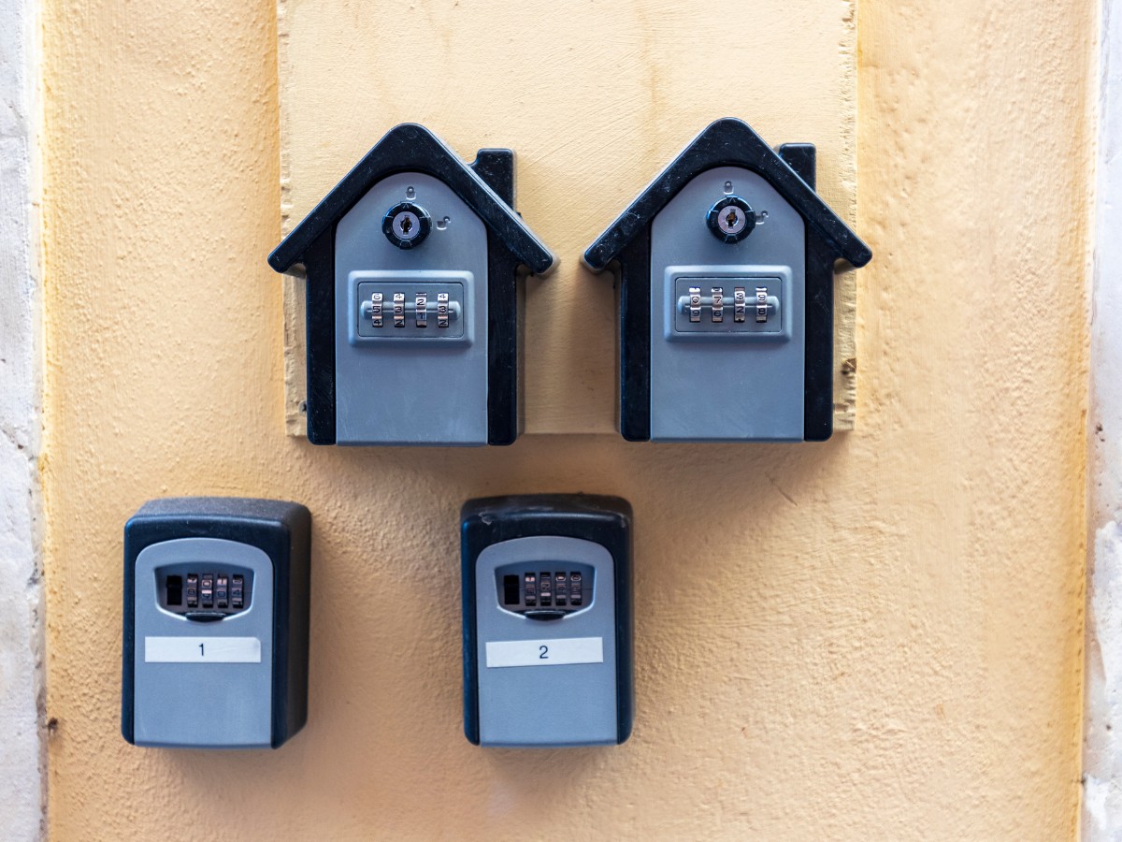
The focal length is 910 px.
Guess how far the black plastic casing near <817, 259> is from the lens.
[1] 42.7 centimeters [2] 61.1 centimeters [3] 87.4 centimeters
[1] 42.7 centimeters
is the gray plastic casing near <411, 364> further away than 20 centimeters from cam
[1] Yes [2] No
[1] Yes
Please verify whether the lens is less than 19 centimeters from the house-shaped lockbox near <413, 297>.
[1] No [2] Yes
[1] No
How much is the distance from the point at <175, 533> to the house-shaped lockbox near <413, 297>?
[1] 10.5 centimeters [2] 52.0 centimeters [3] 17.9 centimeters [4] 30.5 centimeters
[3] 17.9 centimeters
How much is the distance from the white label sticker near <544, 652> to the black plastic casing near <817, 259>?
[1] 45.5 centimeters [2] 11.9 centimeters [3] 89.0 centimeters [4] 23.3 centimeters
[4] 23.3 centimeters
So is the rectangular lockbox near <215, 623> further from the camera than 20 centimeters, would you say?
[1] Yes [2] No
[1] Yes
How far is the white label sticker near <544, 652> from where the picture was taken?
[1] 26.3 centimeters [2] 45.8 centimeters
[2] 45.8 centimeters
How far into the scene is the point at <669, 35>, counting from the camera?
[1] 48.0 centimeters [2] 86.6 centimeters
[1] 48.0 centimeters
